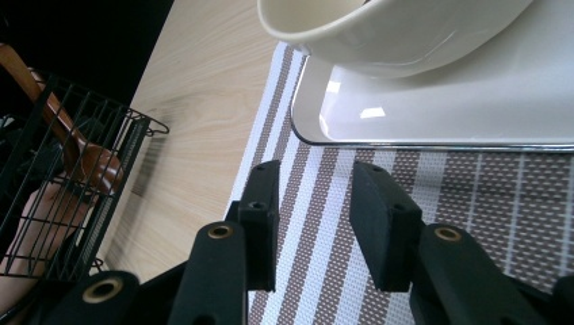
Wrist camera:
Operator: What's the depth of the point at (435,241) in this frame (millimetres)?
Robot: 63 millimetres
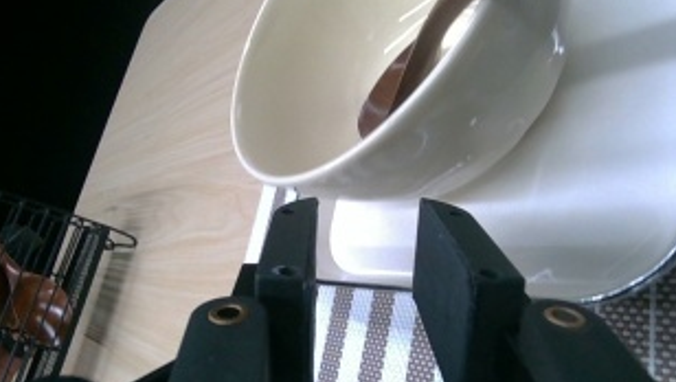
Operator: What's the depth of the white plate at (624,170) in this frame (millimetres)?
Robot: 134 millimetres
